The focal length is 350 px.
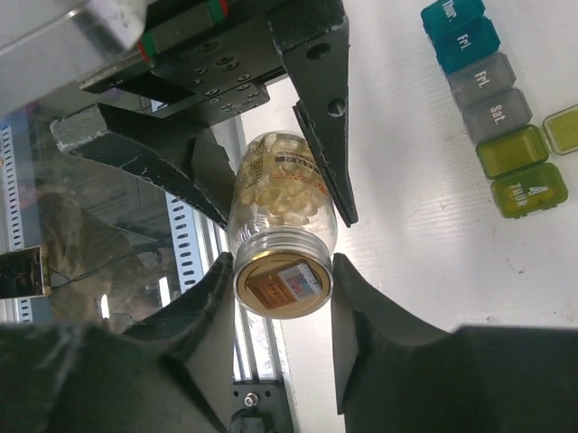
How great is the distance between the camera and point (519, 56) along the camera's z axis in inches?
10.26

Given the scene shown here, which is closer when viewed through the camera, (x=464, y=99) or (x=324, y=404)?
(x=464, y=99)

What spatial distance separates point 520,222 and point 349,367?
9.21 inches

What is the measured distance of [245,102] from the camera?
0.18 metres

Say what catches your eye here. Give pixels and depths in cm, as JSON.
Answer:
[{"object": "containers", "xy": [489, 95], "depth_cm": 25.0}]

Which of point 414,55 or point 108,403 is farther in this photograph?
point 414,55

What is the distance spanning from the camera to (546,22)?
0.832 ft

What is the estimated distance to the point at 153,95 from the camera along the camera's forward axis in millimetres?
143

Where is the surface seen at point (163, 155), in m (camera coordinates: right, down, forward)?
(-0.050, -0.025, 0.138)

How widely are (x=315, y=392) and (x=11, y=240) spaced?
582mm

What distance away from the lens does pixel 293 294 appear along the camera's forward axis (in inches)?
5.49

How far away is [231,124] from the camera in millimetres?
386

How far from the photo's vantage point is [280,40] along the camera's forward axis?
0.324 ft

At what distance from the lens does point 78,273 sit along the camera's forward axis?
510 millimetres

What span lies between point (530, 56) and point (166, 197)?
383mm

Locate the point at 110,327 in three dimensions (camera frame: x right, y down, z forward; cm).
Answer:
(-24.5, 14.9, 47.6)

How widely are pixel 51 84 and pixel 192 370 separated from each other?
59 mm

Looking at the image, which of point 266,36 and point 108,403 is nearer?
point 108,403
